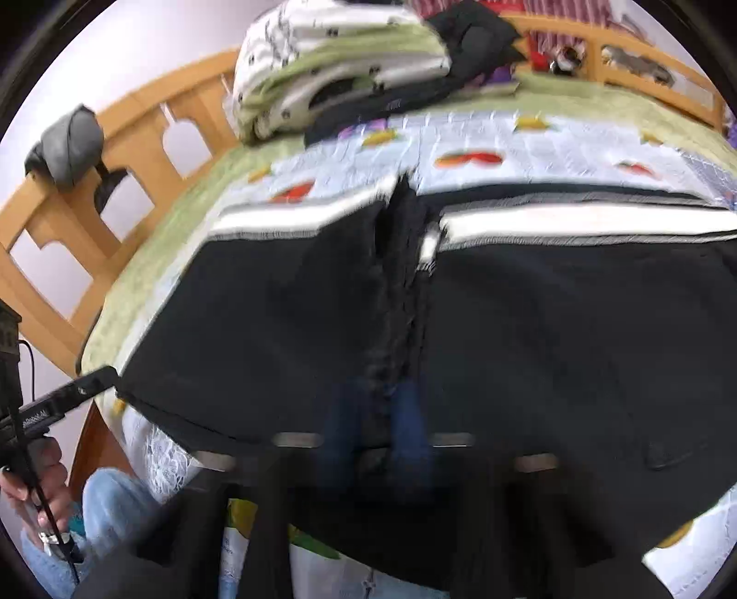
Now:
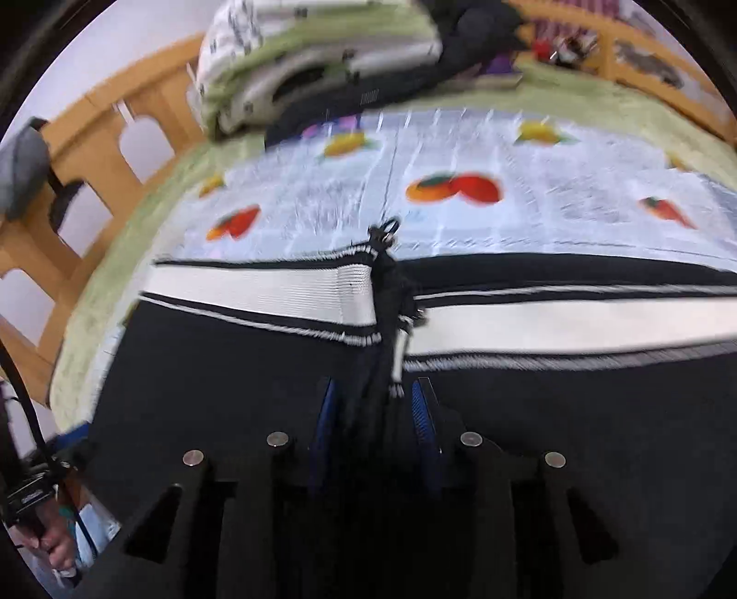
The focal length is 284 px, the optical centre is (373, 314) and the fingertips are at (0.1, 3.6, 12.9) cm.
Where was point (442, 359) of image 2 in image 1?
[462, 242]
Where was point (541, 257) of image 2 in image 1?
[533, 185]
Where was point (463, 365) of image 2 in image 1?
[480, 243]
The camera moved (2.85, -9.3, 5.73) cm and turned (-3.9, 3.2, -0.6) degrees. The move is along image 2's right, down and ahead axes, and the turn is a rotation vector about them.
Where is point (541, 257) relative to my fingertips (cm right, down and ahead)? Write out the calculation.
Same point in image 1: (533, 185)
Lens distortion: too large to triangulate
Depth by eye: about 15.0 cm
Right of the camera: about 10.3 cm
Down from the camera: about -3.5 cm
Offset = (right, down, depth) - fingertips = (10.3, -3.5, 15.0) - (0.1, 3.6, 12.9) = (10.2, -7.1, 2.1) cm
Between the fingers? no
